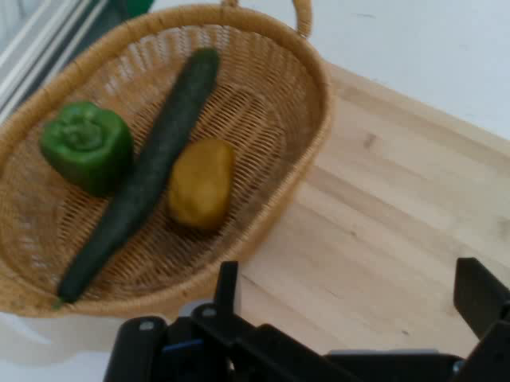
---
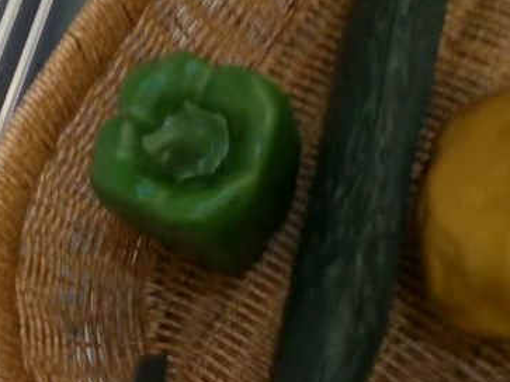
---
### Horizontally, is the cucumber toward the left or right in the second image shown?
right

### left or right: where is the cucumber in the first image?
left

